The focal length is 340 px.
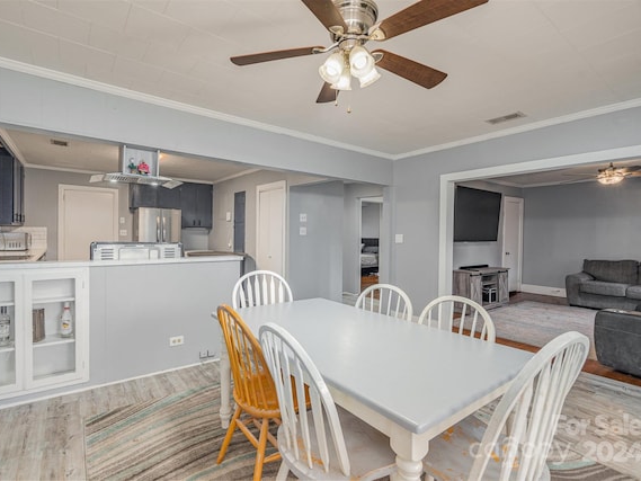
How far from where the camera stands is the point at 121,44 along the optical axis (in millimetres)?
2013

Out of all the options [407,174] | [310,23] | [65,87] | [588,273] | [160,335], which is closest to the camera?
[310,23]

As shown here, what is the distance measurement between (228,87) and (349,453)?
248 centimetres

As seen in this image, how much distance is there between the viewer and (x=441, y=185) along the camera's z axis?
14.0 feet

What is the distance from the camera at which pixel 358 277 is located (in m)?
6.83

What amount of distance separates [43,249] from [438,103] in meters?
5.67

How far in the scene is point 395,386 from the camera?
120 cm

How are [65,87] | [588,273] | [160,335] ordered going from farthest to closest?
1. [588,273]
2. [160,335]
3. [65,87]

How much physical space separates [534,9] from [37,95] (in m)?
3.05

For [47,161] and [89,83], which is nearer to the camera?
[89,83]

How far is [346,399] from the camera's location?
1.22 meters

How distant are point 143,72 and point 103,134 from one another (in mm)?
582

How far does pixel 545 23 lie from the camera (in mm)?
1841

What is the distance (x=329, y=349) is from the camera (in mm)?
1550

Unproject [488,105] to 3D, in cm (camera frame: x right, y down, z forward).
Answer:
(142, -115, 296)

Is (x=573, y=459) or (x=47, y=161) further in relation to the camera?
(x=47, y=161)

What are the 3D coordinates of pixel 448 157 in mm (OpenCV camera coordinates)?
(1542, -1006, 4205)

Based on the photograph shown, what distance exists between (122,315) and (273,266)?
8.79 feet

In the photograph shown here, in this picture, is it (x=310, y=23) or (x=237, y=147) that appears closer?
(x=310, y=23)

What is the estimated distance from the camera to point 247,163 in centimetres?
333

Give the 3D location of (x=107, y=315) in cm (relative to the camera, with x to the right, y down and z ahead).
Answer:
(-174, 62, 273)

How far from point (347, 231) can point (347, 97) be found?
13.7 feet

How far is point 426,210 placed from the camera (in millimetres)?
4463
